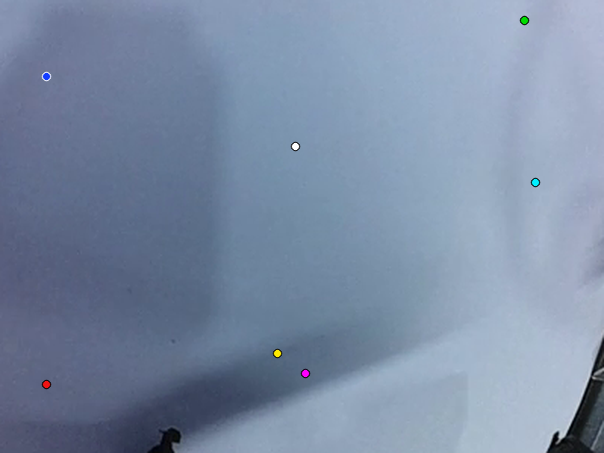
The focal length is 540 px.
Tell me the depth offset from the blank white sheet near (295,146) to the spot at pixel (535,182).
by 27 mm
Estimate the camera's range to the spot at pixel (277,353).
Approximately 104 mm.
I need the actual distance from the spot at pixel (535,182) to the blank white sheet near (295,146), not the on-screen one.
roughly 64 mm
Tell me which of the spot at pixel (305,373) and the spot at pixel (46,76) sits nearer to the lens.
The spot at pixel (46,76).
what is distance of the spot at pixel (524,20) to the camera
109 mm.
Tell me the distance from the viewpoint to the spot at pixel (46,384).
Looks like 85 mm.
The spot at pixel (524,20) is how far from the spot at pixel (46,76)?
~100 mm
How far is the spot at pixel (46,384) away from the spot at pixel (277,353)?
Best guess: 45 mm.
